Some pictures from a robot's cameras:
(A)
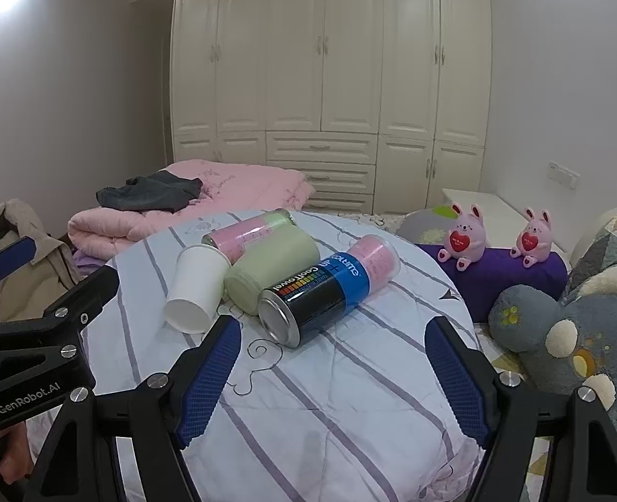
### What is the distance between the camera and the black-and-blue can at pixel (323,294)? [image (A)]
Approximately 28.4cm

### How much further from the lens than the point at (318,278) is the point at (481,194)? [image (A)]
Approximately 130.0cm

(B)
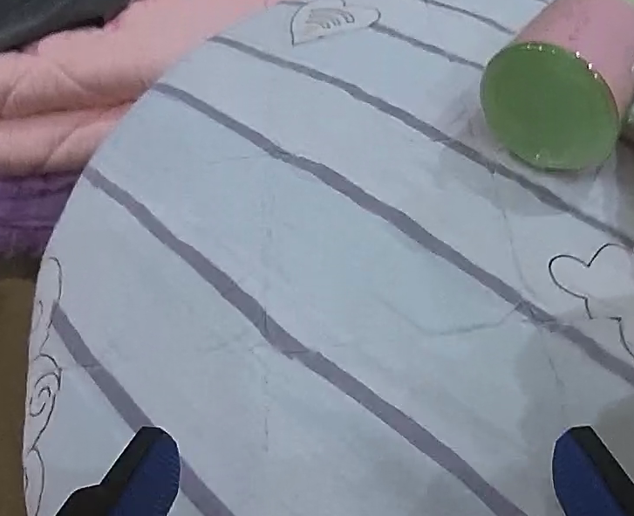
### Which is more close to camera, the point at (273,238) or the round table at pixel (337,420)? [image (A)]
The round table at pixel (337,420)

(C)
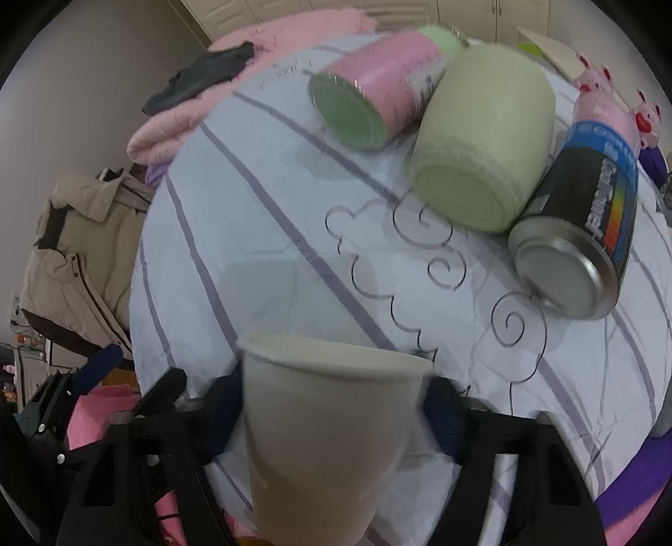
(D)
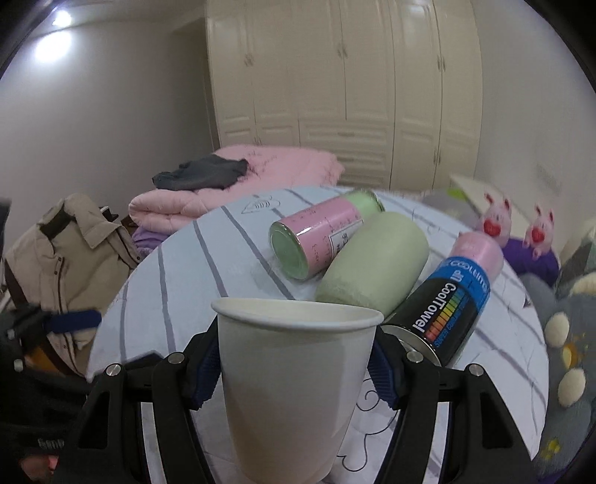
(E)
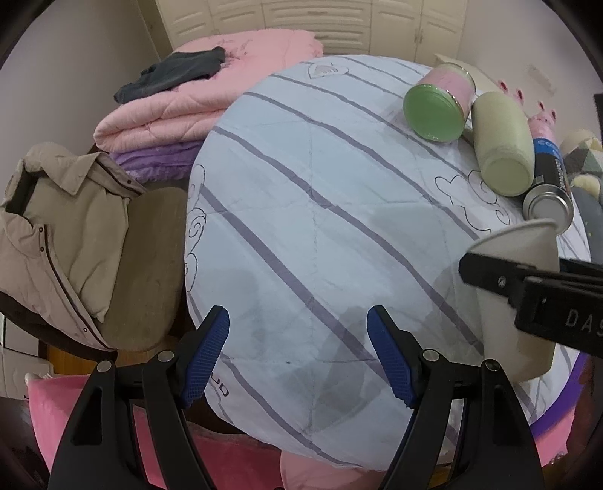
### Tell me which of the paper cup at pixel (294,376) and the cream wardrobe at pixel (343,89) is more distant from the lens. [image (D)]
The cream wardrobe

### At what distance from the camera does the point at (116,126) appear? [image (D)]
Approximately 159.4cm

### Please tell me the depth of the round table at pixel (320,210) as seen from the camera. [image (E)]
Approximately 16.1cm

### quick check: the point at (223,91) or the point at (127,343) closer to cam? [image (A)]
The point at (127,343)

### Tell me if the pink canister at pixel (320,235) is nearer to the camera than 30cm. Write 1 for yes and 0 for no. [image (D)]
1

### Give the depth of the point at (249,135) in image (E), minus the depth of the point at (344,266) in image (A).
-10.8cm

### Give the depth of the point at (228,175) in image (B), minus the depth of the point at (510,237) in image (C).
14.6cm

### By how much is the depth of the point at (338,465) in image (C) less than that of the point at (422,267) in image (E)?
6.5cm

